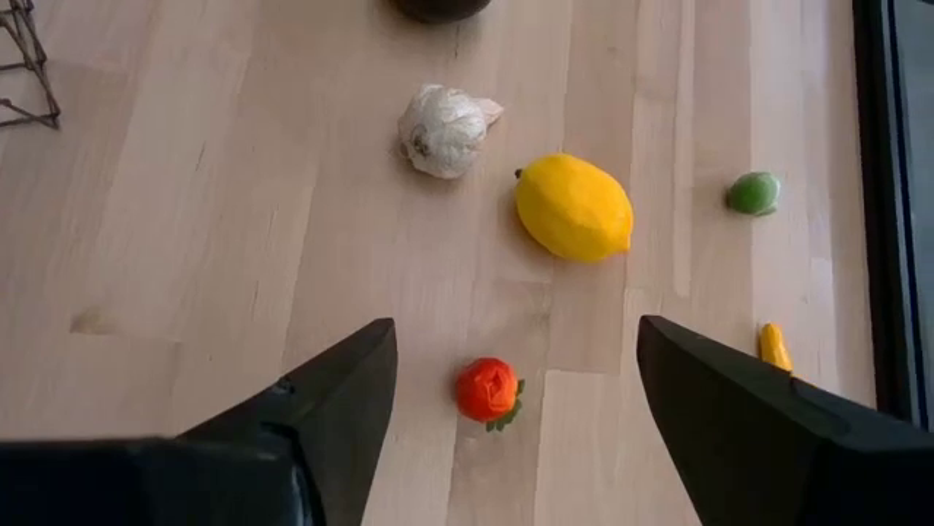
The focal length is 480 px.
> Is the closest approach of the TCP's axis to the lemon seen at (x=572, y=208) within 20 millimetres?
no
> What is the forward (approach-axis) distance from the jaw tips to the small red fruit seen at (x=489, y=390)?
97 millimetres
> how far ahead of the gripper tips is the lemon seen at (x=572, y=208) along its axis
140 millimetres
> As viewed from the wrist camera, by how much is the small red fruit seen at (x=489, y=390) above or below the gripper's line?
82 millimetres down
